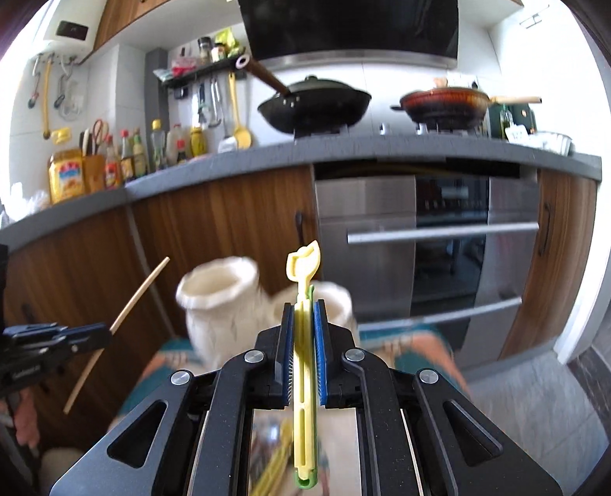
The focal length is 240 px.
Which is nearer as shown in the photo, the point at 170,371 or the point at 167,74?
the point at 170,371

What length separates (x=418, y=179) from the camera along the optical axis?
41.6 centimetres

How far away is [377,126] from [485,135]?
0.48 metres

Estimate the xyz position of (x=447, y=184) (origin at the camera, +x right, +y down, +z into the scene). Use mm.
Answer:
(284, -128, 411)

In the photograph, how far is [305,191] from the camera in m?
0.45

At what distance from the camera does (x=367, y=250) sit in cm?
47.3

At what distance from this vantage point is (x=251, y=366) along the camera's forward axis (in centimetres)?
7.2

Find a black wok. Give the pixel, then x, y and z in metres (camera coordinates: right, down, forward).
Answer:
(317, 104), at (0.030, -0.372, 0.542)

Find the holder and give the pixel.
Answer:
[222, 304]

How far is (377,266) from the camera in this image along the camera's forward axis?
48.4cm

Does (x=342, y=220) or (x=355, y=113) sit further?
(x=355, y=113)

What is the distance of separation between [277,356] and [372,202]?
40.6cm

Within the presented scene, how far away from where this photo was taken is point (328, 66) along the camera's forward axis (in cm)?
79.4

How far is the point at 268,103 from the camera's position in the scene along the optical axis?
1.874 ft

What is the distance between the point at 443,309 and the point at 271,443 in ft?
1.67

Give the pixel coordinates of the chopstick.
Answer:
(125, 309)

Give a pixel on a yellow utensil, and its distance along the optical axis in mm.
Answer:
(302, 355), 99 mm

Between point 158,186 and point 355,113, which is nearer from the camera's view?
point 158,186

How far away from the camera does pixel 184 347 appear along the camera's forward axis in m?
0.32

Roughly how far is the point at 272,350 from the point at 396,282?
461 millimetres

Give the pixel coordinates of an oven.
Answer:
(441, 242)

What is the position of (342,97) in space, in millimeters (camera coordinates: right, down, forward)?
(99, -400, 543)
